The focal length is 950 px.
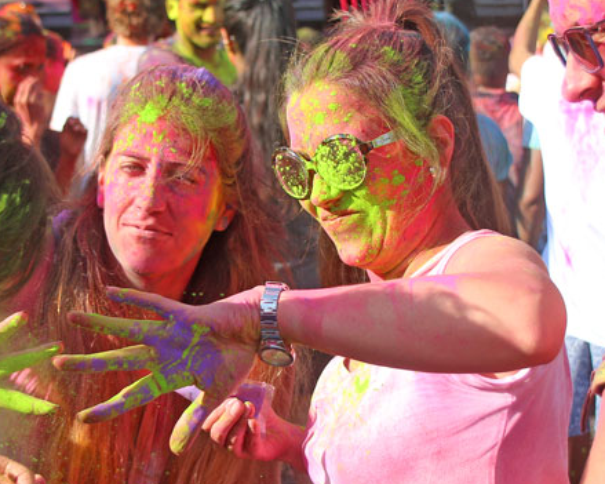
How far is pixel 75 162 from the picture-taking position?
371 centimetres

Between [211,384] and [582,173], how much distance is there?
87.6 inches

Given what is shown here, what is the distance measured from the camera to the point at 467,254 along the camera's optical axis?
1578mm

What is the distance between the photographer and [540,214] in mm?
4384

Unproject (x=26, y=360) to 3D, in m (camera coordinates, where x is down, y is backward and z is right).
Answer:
(0.18, -1.39, -0.41)

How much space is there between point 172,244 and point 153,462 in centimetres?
49

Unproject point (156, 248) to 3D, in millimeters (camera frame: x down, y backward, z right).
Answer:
(15, -2099, -324)

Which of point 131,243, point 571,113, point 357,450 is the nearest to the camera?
point 357,450

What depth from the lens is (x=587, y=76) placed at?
4.84 feet

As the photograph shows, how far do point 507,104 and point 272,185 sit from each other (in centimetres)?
290

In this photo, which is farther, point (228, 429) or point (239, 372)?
point (228, 429)

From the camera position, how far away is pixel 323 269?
2164 mm

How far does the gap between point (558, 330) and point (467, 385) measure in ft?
0.72

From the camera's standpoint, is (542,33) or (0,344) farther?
(542,33)

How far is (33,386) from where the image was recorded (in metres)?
1.83

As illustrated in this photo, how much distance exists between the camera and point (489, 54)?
518cm

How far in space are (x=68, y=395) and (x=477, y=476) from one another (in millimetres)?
822

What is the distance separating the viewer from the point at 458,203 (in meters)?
1.87

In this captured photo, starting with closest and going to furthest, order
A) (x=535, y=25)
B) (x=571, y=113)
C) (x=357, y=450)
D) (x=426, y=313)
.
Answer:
(x=426, y=313), (x=357, y=450), (x=571, y=113), (x=535, y=25)

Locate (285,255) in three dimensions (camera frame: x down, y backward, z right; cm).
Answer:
(4, -242, -4)

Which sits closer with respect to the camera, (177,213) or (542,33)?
(177,213)

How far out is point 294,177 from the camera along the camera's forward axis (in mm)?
1792

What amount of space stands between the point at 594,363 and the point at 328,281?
150 cm
